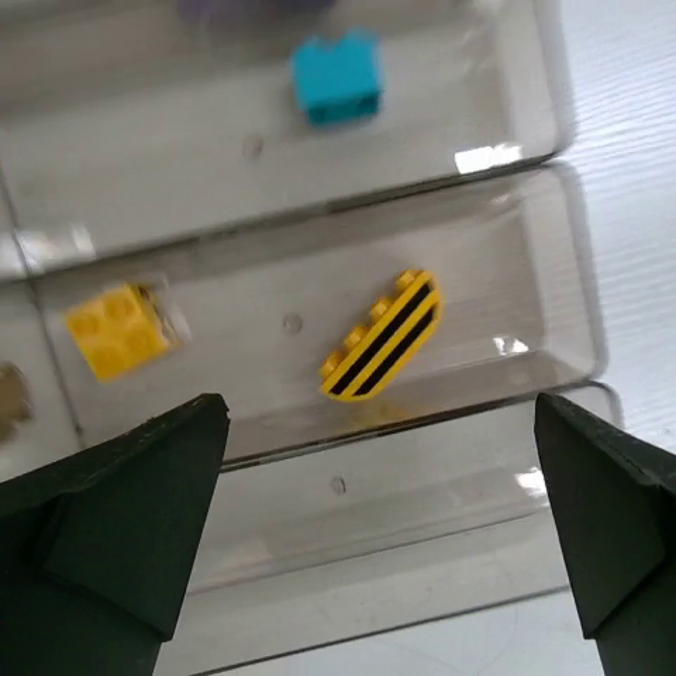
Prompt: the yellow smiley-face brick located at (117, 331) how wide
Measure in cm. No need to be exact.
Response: 3

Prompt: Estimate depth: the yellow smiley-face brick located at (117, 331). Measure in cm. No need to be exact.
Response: 22

